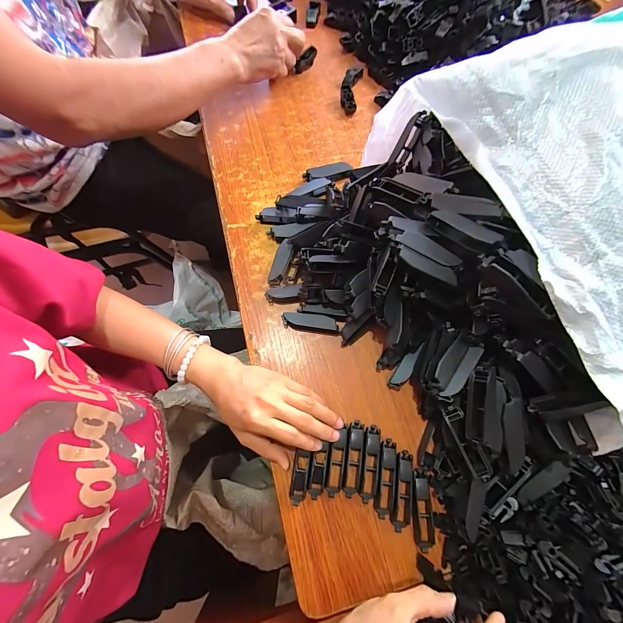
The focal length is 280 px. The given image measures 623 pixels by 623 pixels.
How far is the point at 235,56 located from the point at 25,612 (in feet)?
1.968

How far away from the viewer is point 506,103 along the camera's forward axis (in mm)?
256

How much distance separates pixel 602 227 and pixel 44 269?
46.2 cm

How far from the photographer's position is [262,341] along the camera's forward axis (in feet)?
1.187

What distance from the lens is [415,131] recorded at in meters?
0.375

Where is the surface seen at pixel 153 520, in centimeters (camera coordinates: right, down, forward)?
(-16.3, 21.6, 29.5)

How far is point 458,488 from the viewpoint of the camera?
0.284m

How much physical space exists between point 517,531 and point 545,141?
1.177ft

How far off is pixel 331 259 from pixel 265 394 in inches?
6.74

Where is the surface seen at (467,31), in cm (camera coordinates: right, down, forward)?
(23.2, -41.8, 42.5)

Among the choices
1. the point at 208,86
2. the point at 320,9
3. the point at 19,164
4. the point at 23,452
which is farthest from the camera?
the point at 320,9

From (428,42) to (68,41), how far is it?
557 mm

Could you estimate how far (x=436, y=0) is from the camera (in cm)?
44.7

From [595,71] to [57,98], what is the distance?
20.52 inches

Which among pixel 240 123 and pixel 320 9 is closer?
pixel 240 123

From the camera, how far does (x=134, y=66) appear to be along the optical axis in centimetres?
34.6

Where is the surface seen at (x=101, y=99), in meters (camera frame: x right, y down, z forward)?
(-0.247, -0.249, 0.335)

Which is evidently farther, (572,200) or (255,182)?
(255,182)

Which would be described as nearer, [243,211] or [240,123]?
[243,211]

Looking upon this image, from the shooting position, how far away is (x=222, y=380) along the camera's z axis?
0.321 metres

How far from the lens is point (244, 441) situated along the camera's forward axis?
307 millimetres

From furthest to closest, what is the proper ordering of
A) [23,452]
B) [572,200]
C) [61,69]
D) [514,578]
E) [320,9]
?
[320,9]
[61,69]
[514,578]
[572,200]
[23,452]

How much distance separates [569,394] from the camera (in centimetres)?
27.3
